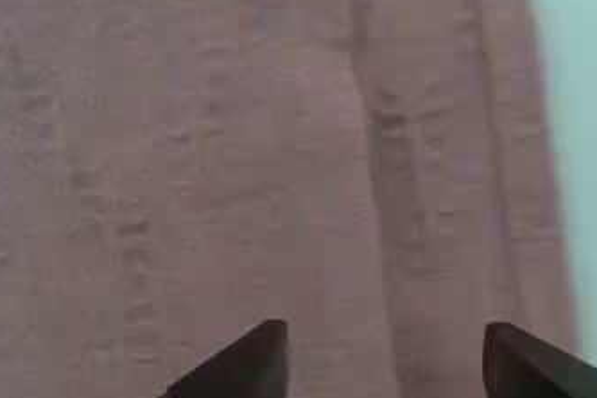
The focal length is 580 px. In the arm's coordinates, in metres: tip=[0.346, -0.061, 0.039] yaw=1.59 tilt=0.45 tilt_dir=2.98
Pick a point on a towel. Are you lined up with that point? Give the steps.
Towel: pixel (110, 174)
Where the gripper would land: (358, 335)
Error right in the picture ≈ -0.058 m
Error up in the picture ≈ 0.038 m
Picture right, in the arm's axes = (cos(yaw), sin(yaw)) = (cos(1.59), sin(1.59)) = (-0.019, 1.000)
Picture up, in the arm's axes = (-sin(yaw), cos(yaw)) = (-1.000, -0.019)
Move = error right · picture right + error up · picture up = -0.058 · (-0.019, 1.000) + 0.038 · (-1.000, -0.019) = (-0.037, -0.059) m
Goal = tip + move = (0.346, -0.061) + (-0.037, -0.059) = (0.309, -0.120) m
Length of the move = √((-0.037)² + (-0.059)²) = 0.070 m
Lined up (within 0.02 m)? 0.070 ≥ 0.02, so no
